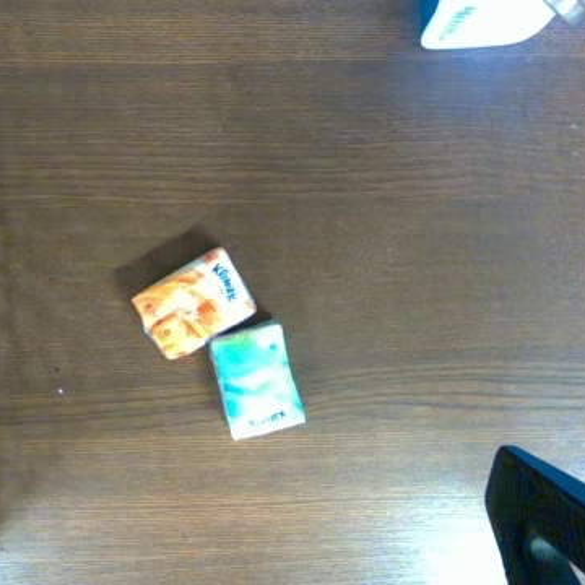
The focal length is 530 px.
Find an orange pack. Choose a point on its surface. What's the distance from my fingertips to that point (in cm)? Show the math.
Where the fingertips would meet: pixel (227, 480), depth ≈ 9.5 cm
Orange pack: pixel (195, 303), depth ≈ 37.4 cm
Ahead = object depth - fingertip depth = 37.4 - 9.5 = 27.9 cm
Right of the fingertips ≈ -2.5 cm
Down from the fingertips ≈ -2.7 cm
Straight-line distance = sqrt(ahead^2 + right^2 + down^2) = sqrt(27.9^2 + (-2.5)^2 + (-2.7)^2) = 28.1 cm
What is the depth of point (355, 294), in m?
0.404
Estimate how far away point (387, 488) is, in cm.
40.9
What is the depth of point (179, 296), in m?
0.372
